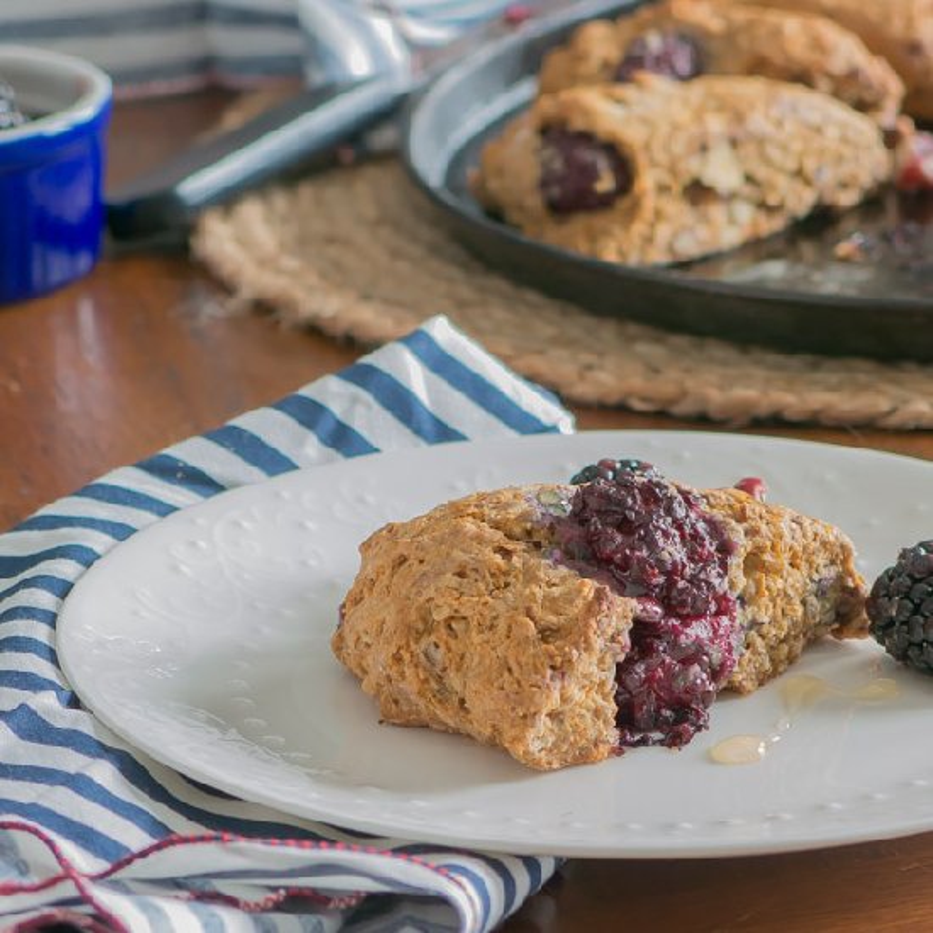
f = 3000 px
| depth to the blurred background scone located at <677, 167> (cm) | 78.3 |
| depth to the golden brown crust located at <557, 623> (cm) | 53.7 |
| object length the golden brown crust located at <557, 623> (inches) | 3.8 |
